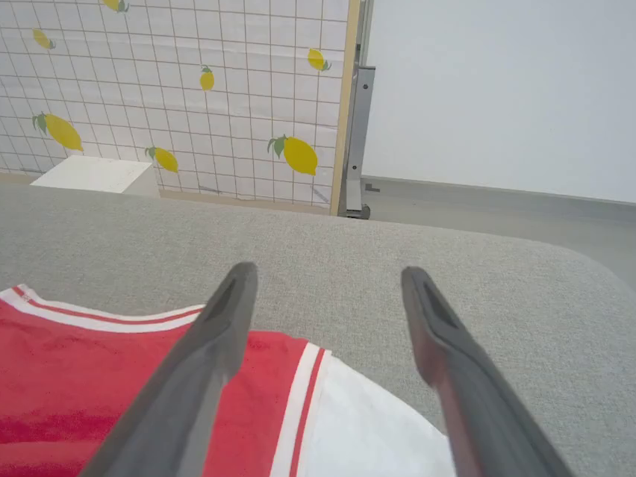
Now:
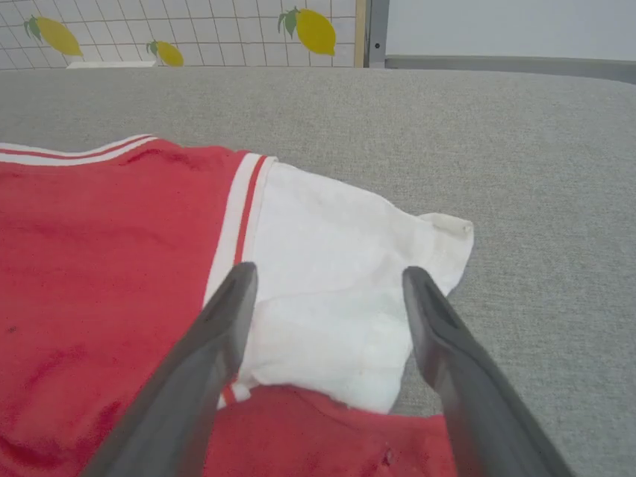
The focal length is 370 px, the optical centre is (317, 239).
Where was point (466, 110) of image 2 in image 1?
hidden
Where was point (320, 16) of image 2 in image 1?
[305, 144]
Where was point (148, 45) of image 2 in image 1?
[147, 149]
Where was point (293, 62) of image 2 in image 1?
[278, 177]
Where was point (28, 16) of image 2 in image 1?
[38, 112]
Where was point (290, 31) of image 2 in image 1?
[278, 153]
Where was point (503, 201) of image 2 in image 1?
hidden
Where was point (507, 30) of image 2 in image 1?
[467, 163]
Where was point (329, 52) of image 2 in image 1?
[311, 172]
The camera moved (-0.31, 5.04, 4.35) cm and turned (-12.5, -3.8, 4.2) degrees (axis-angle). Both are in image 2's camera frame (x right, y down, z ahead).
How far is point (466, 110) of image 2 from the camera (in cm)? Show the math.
Same point in image 1: hidden, so can't triangulate
Depth by eye ≈ 27.5 cm
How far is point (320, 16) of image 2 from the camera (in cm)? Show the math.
Same point in image 1: (305, 144)
Lens distortion: small
Corrected for the turn = (305, 144) rotated by (12.5, 3.8, -4.2) degrees = (319, 52)
Disparity in y = 52 - 16 = 36 px
Pixels from centre = 52 - 239 = -187 px
Depth = (focal length * move down - pixels from centre * move ahead) / disparity = (370 * 5.04 - (-187) * 4.35) / 36 = (1864.8 - (-813.45)) / 36 = 2678.25 / 36 = 74.4 cm
